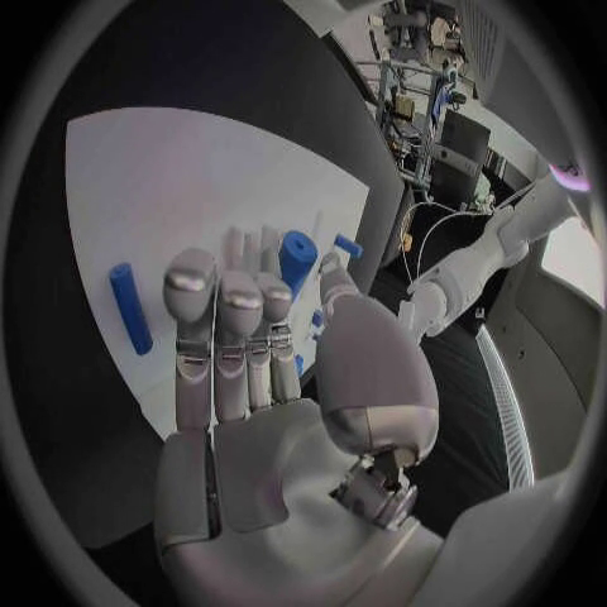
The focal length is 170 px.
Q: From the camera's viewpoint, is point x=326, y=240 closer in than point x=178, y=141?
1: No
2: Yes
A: 1: No
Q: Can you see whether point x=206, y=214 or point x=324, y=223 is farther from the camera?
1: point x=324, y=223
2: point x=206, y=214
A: 1: point x=324, y=223
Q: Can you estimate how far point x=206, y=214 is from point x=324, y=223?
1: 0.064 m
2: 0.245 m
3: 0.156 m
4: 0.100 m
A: 3: 0.156 m
